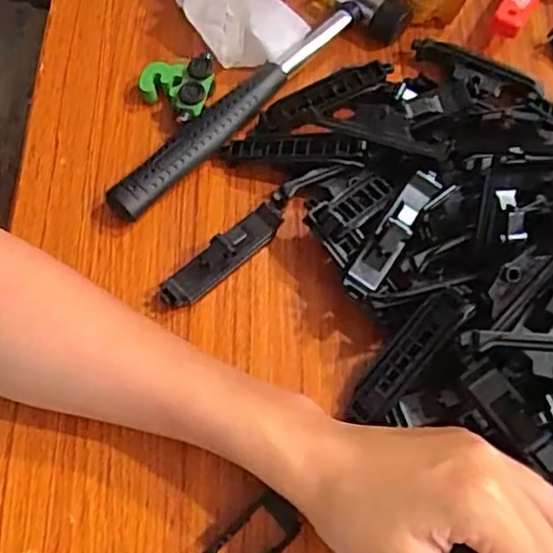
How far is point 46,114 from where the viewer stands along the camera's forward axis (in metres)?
0.387

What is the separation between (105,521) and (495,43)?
0.358m

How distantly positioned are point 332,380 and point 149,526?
0.365 feet

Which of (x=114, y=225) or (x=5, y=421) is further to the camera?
(x=114, y=225)

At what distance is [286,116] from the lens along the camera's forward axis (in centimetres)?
38.2

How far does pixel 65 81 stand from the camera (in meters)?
0.398

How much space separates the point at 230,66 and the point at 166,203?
0.329ft

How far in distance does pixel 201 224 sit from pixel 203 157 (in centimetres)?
3.8

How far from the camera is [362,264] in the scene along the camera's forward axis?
33.5 centimetres

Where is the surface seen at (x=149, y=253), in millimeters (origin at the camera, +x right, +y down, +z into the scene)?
(-69, -12, 356)

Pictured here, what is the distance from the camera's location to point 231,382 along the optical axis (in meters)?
0.291

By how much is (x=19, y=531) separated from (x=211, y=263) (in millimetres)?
153

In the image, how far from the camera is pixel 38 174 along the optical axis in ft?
1.207

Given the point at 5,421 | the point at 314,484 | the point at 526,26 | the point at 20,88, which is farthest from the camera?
the point at 20,88

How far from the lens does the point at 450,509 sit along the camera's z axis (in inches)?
9.75

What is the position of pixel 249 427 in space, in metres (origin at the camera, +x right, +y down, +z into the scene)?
(-0.012, 0.062, 0.276)

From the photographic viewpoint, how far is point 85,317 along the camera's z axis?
29.1 cm

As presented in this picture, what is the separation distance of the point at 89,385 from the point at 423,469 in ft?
0.464

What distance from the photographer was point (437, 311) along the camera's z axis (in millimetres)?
312

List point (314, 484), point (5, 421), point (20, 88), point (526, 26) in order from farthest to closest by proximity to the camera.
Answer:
point (20, 88)
point (526, 26)
point (5, 421)
point (314, 484)

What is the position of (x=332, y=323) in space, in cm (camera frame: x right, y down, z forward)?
(2.8, 2.4, 34.5)

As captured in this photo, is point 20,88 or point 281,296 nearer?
point 281,296

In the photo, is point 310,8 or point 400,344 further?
point 310,8
